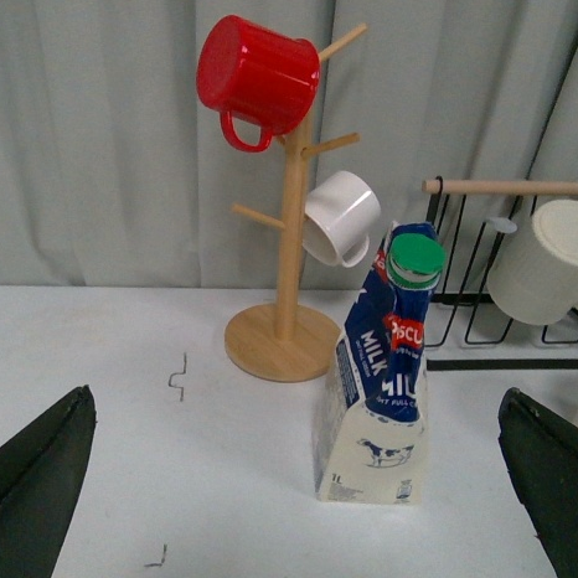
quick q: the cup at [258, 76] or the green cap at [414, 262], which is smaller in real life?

the green cap

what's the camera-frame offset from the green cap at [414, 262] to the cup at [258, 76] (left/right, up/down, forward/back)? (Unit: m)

left: 0.081 meters, up: 0.132 meters, forward: 0.075 meters

